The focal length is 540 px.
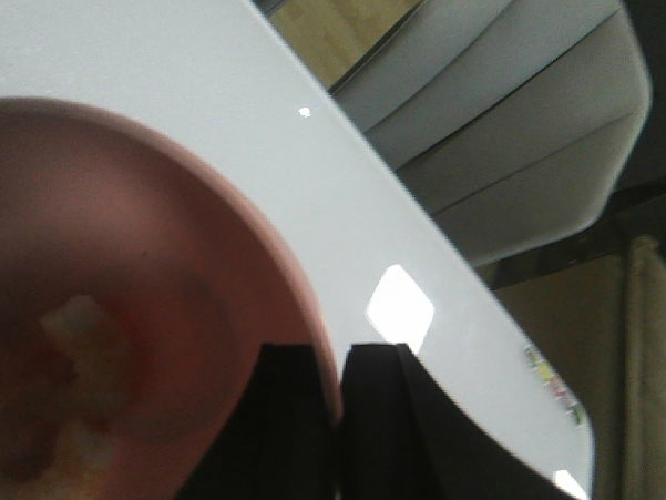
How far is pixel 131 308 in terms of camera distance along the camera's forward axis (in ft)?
0.55

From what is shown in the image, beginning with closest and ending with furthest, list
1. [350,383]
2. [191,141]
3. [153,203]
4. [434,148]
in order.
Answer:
[350,383]
[153,203]
[191,141]
[434,148]

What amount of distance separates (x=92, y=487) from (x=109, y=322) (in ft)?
0.15

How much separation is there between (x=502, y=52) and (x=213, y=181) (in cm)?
90.2

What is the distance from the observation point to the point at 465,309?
2.029ft

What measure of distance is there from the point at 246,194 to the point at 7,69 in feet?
0.62

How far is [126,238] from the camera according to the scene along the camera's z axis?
0.16 m

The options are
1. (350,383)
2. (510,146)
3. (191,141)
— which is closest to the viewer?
(350,383)

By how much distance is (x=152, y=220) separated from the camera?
155mm

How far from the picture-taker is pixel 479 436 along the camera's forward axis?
8.3 centimetres

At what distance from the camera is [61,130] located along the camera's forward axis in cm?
13.0

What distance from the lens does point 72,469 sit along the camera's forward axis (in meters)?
0.16

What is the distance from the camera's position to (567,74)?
937 millimetres

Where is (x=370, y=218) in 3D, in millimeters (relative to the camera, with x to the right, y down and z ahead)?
(39, -32, 556)

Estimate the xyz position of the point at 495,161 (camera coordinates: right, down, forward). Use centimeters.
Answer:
(30.5, -16.6, 102.5)

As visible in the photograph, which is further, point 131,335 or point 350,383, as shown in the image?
point 131,335

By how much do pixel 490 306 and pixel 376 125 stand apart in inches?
20.61

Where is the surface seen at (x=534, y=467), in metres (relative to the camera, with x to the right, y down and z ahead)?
(0.219, 0.235, 0.605)

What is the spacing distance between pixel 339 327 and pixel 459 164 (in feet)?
2.21

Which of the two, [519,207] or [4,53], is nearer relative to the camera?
[4,53]

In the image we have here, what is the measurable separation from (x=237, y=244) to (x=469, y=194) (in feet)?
3.19

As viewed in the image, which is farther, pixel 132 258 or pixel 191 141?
pixel 191 141

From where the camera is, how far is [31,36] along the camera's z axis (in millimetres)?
374
